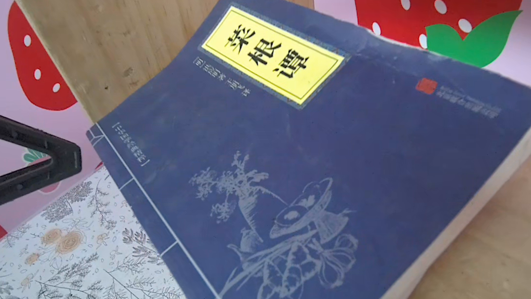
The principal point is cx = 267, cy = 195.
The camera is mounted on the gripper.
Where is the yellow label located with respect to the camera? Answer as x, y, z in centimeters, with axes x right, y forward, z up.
(0.0, 17.3, 7.0)
